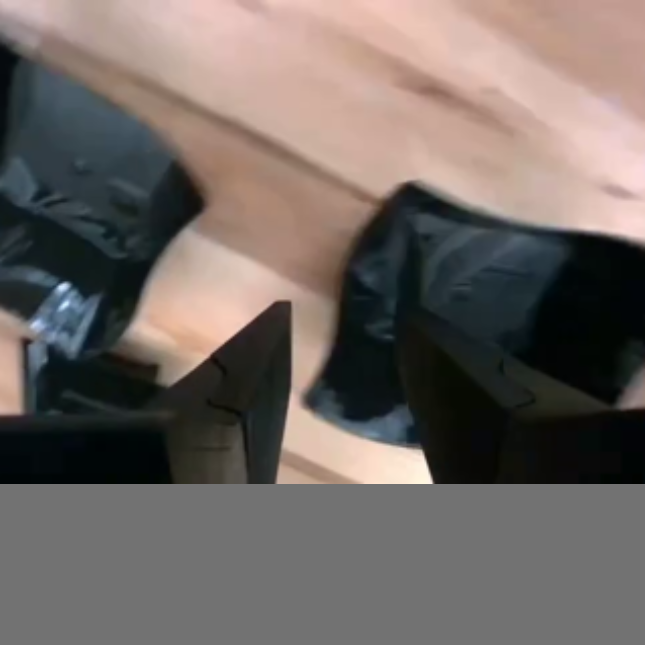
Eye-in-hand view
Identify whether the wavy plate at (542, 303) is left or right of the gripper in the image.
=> Right, that's it.
